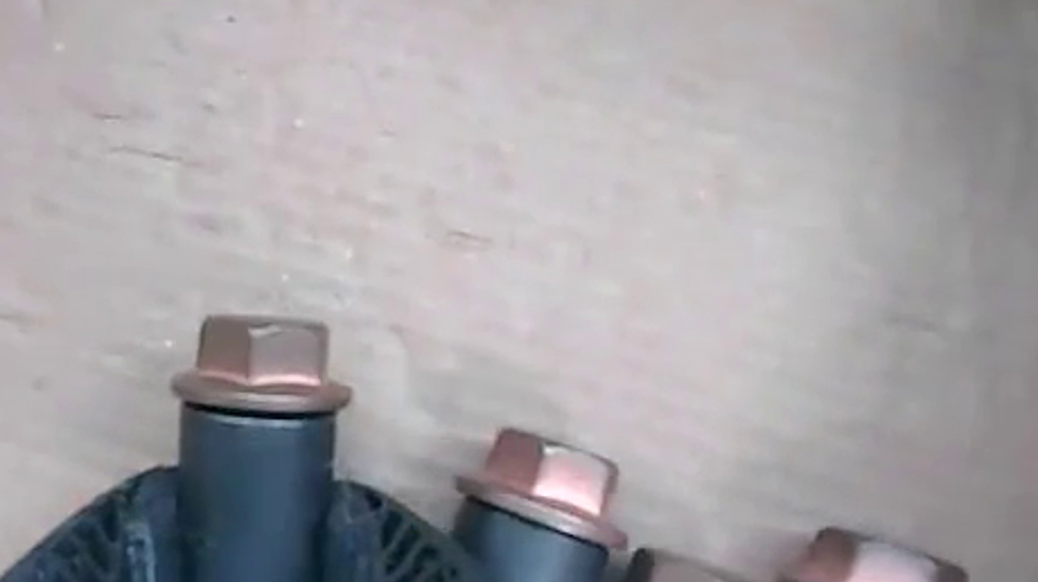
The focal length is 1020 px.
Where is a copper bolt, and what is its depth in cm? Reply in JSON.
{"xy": [553, 483], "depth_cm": 12.4}
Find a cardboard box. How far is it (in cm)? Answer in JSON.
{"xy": [639, 100], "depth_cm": 14.5}
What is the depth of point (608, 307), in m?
0.141
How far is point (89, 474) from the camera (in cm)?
14.6
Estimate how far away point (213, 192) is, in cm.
15.1
